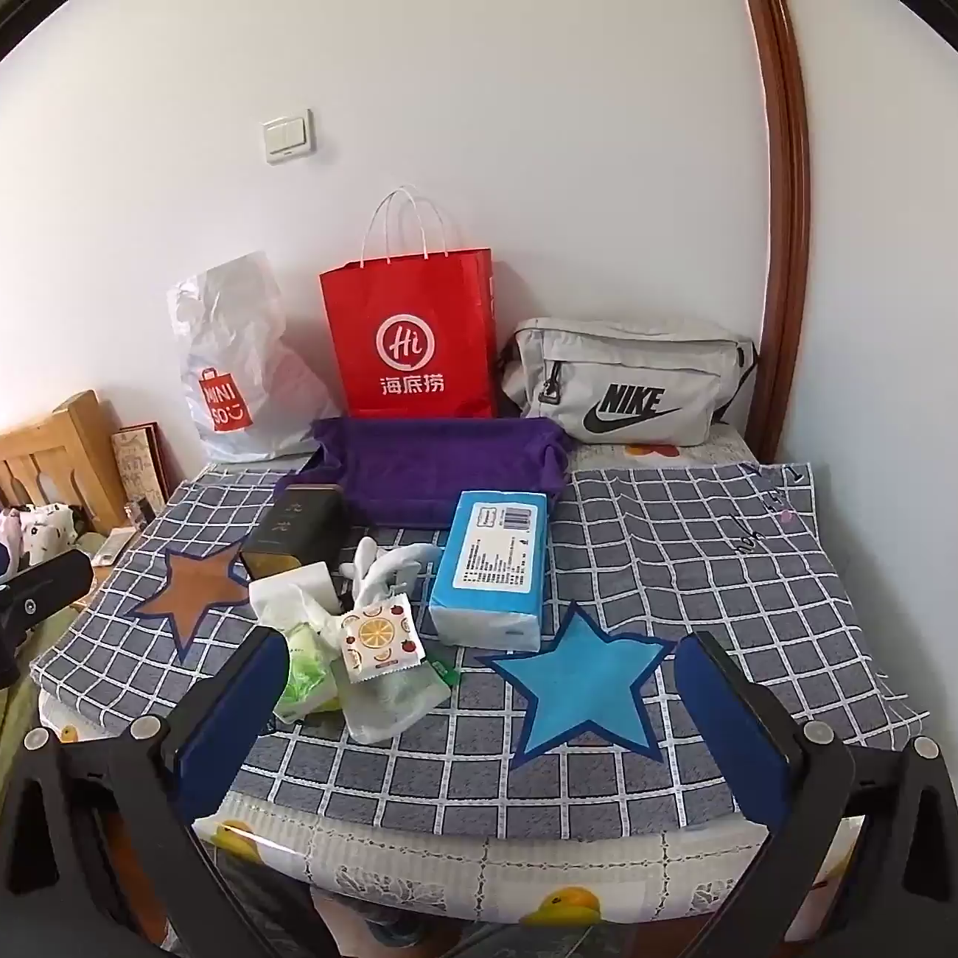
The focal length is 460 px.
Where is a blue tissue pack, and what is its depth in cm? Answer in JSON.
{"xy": [487, 590], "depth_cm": 36.5}
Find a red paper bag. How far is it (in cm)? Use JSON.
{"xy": [409, 320], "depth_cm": 59.0}
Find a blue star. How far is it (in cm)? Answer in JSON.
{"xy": [585, 683], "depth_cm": 34.1}
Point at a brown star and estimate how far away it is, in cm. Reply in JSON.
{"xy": [200, 584], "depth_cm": 45.5}
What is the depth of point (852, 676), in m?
0.29
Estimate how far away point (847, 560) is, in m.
0.50
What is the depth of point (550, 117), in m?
0.49
